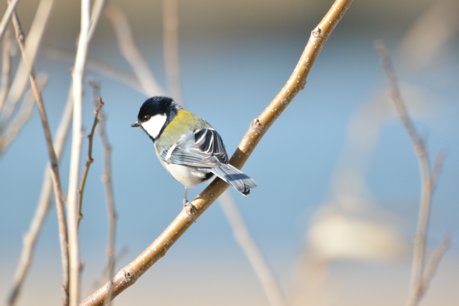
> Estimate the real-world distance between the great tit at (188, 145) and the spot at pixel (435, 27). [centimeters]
It's about 24.5 cm.
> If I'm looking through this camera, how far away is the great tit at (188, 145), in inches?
21.6 in.
